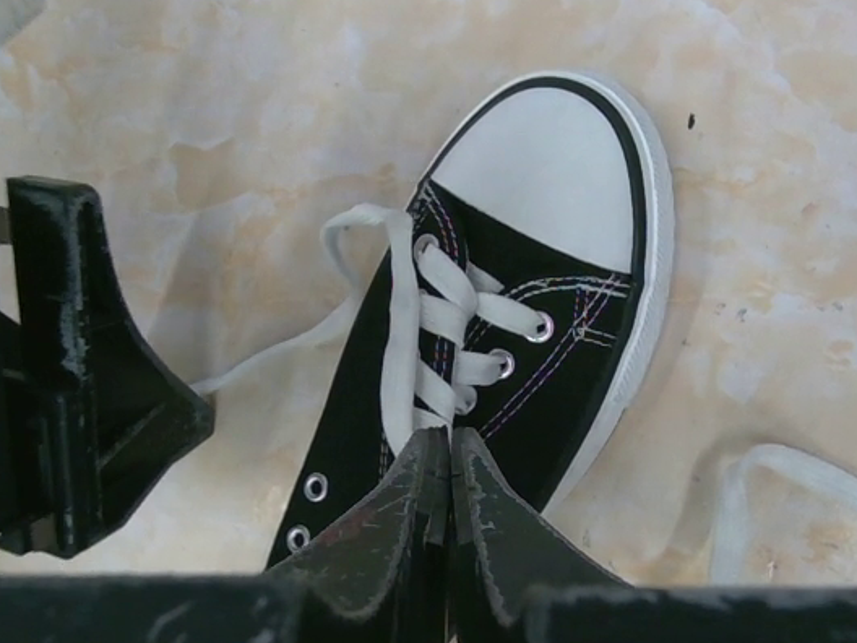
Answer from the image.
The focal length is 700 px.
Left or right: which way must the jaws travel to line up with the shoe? right
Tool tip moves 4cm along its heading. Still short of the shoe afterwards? yep
